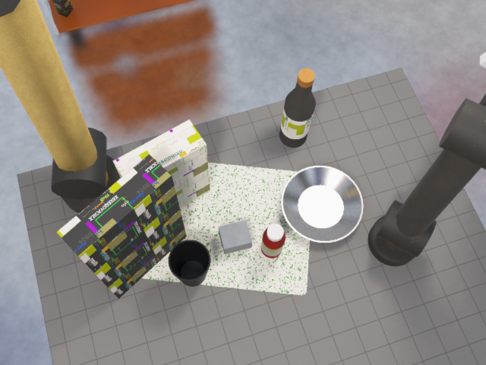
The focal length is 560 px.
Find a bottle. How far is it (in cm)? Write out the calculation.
Position in the image: (272, 241)
Edges: (262, 237), (283, 244)
Span in pixels = sqrt((283 - 262)**2 + (244 - 237)**2) = 22 px
True span ~ 4.1 cm
Depth = focal length * true span / span in pixels = 560 * 4.1 / 22 = 104.4 cm
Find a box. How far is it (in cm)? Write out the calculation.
Position in the image: (128, 226)
Edges: (87, 265), (174, 185)
Span in pixels = sqrt((174 - 87)**2 + (265 - 185)**2) = 118 px
True span ~ 17.6 cm
Depth = focal length * true span / span in pixels = 560 * 17.6 / 118 = 83.5 cm
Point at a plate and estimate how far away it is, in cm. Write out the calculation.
Position in the image: (322, 204)
Edges: (282, 204), (362, 204)
Span in pixels = 362 - 282 = 80 px
True span ~ 16.3 cm
Depth = focal length * true span / span in pixels = 560 * 16.3 / 80 = 114.1 cm
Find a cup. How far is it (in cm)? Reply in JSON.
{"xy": [190, 262], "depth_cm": 109.3}
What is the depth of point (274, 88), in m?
2.19
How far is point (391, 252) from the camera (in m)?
1.08
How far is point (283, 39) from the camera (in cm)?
228.0
